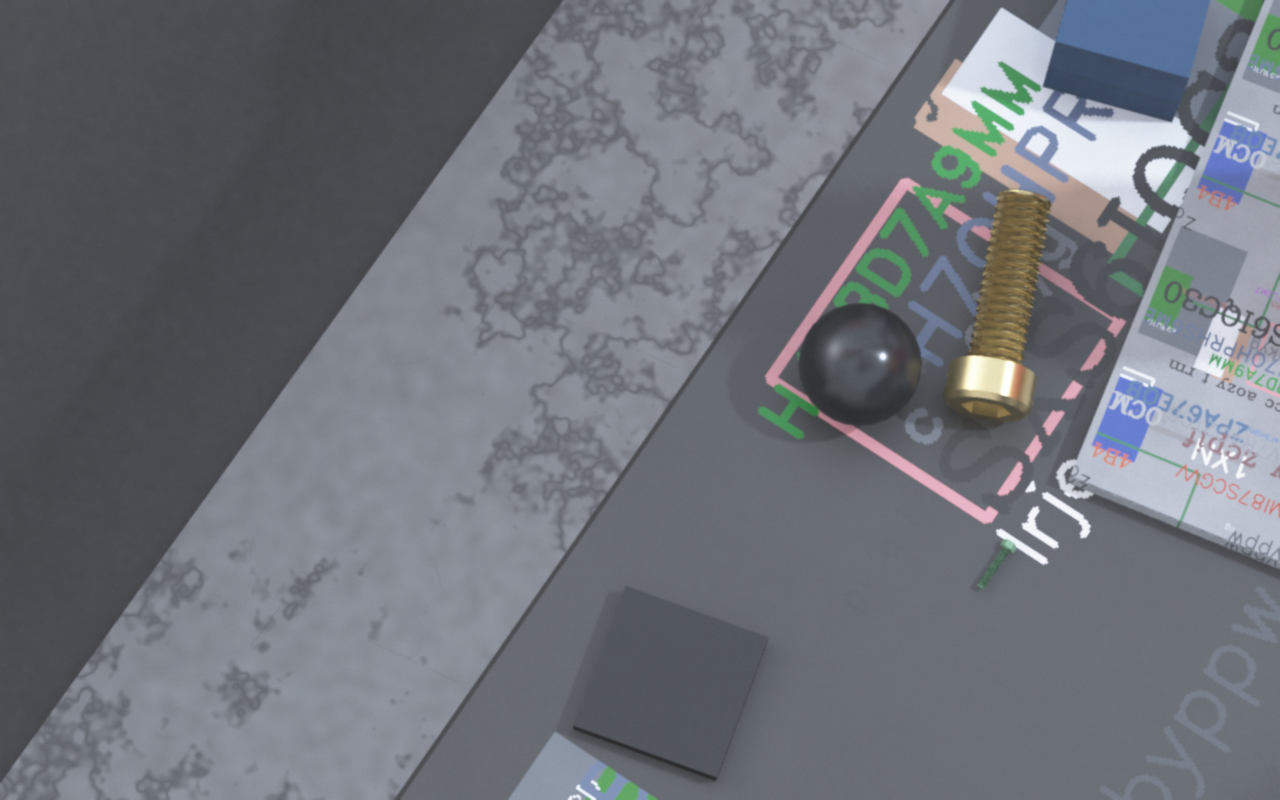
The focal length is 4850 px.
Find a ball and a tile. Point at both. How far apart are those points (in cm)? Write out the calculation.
Ball: at (860, 364), depth ≈ 166.0 cm
Tile: at (670, 683), depth ≈ 166.4 cm
Difference in the image plane ≈ 12.7 cm
Depth difference = 166.4 − 166.0 = 0.4 cm
Distance = √(difference in the image plane² + depth difference²) = √(12.7² + 0.4²) = 12.7 cm
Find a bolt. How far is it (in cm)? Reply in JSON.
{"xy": [997, 562], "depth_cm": 168.2}
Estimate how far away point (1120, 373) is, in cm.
169.4
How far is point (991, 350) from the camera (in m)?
1.682
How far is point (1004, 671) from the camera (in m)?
1.675
